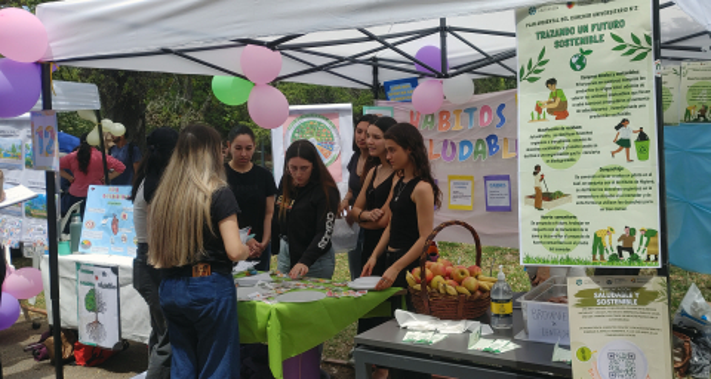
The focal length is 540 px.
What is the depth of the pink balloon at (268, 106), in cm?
372.7
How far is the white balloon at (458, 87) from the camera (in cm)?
502.7
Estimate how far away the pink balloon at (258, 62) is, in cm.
351.9
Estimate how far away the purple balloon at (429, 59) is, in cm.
500.4
